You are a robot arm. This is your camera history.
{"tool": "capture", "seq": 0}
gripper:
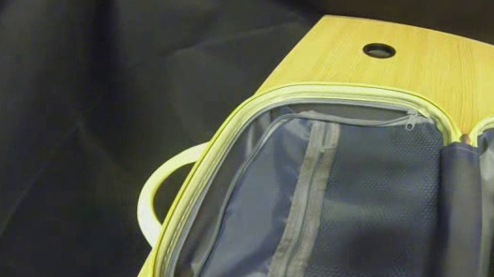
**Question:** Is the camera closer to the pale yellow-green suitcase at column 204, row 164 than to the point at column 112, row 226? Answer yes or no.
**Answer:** yes

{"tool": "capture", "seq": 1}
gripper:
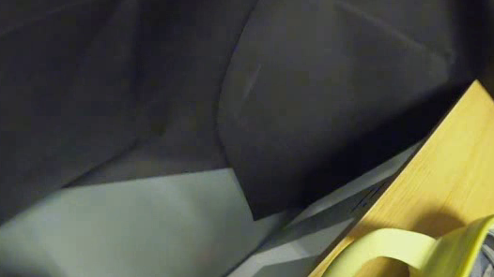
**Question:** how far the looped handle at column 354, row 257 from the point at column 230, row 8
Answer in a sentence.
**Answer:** That's roughly 0.428 m.

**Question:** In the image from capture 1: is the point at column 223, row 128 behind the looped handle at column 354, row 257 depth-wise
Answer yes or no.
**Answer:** yes

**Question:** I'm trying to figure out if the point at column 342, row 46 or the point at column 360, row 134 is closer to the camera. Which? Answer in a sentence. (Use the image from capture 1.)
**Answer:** The point at column 342, row 46 is in front.

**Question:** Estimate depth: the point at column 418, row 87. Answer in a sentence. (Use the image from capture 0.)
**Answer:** The point at column 418, row 87 sits about 0.387 m away.

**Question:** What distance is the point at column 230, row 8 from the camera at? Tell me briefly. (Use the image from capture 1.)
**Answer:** About 0.428 m.

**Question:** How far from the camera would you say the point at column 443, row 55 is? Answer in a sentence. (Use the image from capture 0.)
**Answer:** I'd say 0.433 m.

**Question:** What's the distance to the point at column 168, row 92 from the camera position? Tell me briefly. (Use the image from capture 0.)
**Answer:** 0.710 m or so.

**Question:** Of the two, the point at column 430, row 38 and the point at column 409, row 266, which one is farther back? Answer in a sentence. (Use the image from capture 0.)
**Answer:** It would be the point at column 430, row 38.

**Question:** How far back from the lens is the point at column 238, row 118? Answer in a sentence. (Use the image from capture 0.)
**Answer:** The camera is 0.300 m from the point at column 238, row 118.

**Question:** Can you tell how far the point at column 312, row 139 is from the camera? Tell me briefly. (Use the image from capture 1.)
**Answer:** Around 0.661 m.

